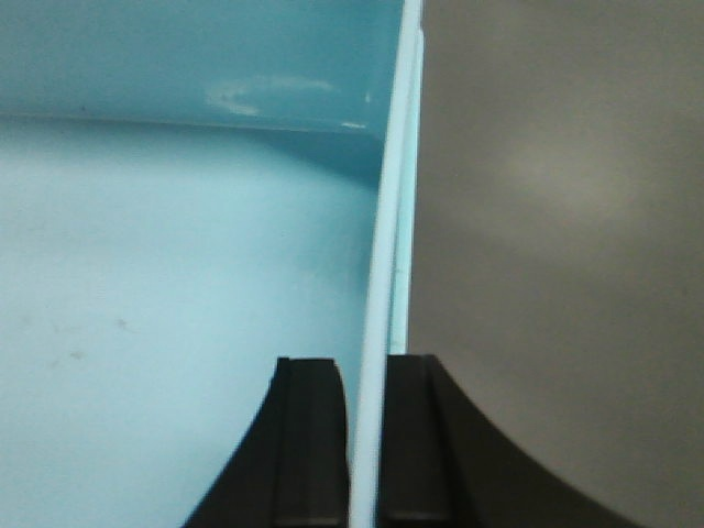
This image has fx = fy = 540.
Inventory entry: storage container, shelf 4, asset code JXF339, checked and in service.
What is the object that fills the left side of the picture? It looks like an open light blue bin or similar container, seen from above.
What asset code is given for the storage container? JXF339
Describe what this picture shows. A close view from above shows two black gripper fingers on either side of the rim of a light blue container, with a plain grey-brown surface to the right.
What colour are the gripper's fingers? The gripper's fingers are black.
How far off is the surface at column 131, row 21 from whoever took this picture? approximately 8.2 inches
